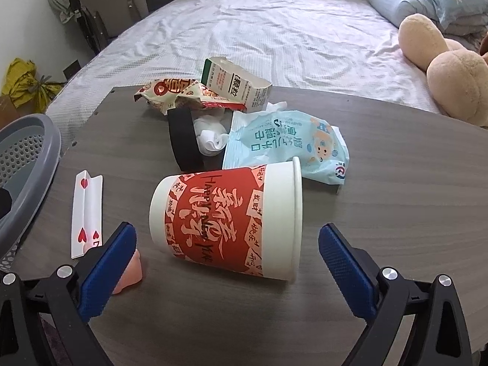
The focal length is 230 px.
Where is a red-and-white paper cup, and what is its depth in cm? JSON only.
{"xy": [234, 219], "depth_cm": 10.3}
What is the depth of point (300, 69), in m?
0.466
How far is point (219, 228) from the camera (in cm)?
10.5
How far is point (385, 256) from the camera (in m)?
0.131
